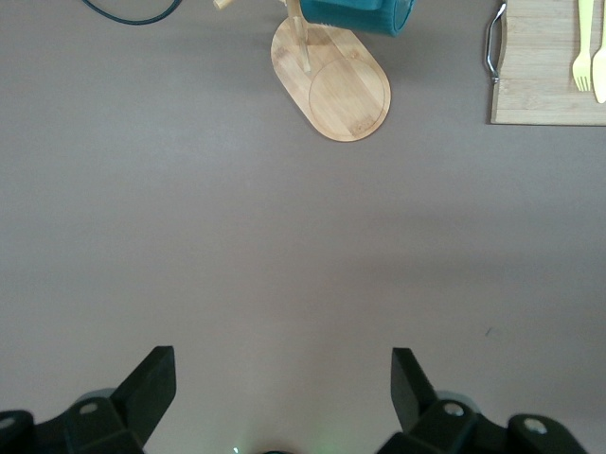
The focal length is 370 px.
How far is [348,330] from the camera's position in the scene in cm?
65.2

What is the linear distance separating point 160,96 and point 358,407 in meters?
0.64

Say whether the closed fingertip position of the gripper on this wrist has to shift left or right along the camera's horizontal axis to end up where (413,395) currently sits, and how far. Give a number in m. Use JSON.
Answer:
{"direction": "right", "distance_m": 0.045}

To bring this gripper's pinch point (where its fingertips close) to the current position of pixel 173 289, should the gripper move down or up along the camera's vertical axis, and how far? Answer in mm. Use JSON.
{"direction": "down", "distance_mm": 41}

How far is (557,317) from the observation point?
644 mm

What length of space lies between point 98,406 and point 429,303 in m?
0.61

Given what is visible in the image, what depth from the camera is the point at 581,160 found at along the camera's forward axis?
1.962ft

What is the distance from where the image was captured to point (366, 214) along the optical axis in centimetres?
61.7

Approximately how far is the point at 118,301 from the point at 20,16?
47.9 centimetres

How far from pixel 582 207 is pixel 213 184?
0.62 meters

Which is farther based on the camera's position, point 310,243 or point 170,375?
point 310,243

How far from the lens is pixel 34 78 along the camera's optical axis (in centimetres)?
58.6

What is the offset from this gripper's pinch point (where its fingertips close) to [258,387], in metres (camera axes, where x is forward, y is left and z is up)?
(0.508, 0.078, -0.225)

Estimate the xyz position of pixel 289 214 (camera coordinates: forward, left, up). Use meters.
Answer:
(0.619, 0.028, 0.029)

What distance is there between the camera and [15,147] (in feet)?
1.98

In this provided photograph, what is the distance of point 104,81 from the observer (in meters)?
0.59

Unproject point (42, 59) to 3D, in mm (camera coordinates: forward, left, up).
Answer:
(581, 421, 275)

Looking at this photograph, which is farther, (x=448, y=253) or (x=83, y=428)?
(x=448, y=253)

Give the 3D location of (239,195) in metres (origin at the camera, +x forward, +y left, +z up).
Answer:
(0.614, 0.112, 0.060)

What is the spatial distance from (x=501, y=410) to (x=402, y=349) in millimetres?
225

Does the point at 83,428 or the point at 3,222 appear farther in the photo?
the point at 3,222

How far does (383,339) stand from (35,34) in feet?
2.49

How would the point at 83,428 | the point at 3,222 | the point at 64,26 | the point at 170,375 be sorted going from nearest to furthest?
1. the point at 83,428
2. the point at 170,375
3. the point at 64,26
4. the point at 3,222

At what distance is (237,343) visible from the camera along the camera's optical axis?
659 millimetres

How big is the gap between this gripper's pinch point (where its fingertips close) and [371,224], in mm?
477

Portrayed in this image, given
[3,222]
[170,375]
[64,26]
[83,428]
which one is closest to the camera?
[83,428]

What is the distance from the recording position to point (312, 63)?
569mm
